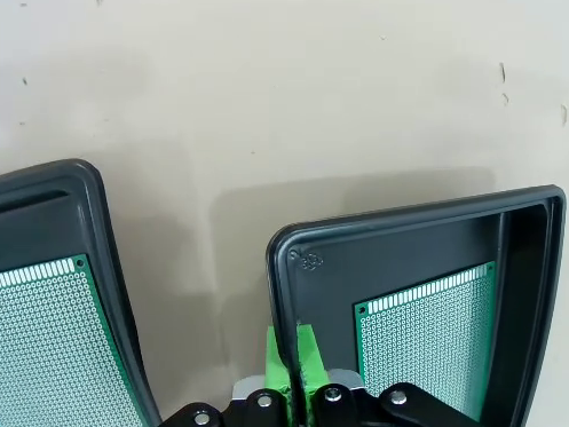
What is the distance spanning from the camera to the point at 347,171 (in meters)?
0.171

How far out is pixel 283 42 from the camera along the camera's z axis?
15.4cm

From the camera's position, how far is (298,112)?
161mm

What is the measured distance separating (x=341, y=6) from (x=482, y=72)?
0.080 meters

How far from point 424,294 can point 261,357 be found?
0.076 m

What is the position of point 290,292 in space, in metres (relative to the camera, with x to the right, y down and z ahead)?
(0.002, 0.023, 0.121)

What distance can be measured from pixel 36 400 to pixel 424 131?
214mm

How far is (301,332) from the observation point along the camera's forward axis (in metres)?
0.140

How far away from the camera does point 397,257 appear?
0.158 m

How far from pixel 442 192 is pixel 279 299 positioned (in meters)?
0.107

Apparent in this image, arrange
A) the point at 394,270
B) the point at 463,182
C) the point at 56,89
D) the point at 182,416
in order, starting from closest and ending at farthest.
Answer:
1. the point at 182,416
2. the point at 56,89
3. the point at 394,270
4. the point at 463,182

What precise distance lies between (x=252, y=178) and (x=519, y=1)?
0.175 m

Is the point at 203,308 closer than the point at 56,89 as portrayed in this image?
No

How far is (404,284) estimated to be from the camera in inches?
6.35

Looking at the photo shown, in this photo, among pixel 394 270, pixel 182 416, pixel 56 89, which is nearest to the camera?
pixel 182 416

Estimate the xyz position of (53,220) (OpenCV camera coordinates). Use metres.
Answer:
(-0.088, 0.002, 0.140)

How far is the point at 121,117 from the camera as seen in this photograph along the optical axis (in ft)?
0.470

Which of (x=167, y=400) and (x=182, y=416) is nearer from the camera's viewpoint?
(x=182, y=416)

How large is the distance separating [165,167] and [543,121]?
7.83 inches

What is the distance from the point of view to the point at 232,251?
16.4 cm

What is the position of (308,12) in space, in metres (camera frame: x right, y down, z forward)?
(0.009, -0.082, 0.154)

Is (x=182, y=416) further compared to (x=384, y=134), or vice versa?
(x=384, y=134)

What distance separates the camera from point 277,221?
16.7 cm
